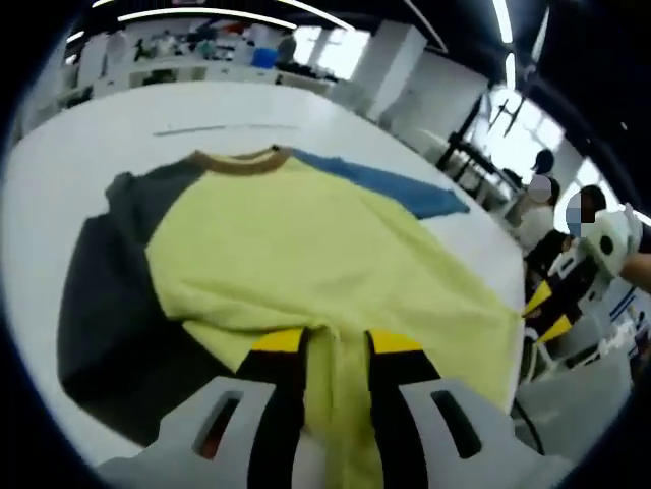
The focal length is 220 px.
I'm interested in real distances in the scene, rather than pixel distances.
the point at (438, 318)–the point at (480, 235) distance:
306 mm
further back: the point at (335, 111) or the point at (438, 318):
the point at (335, 111)
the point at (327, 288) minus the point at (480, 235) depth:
-223 mm
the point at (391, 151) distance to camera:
544 mm
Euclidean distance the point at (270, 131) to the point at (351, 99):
2342 mm
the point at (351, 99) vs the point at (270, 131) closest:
the point at (270, 131)
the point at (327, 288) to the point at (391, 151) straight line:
499 mm
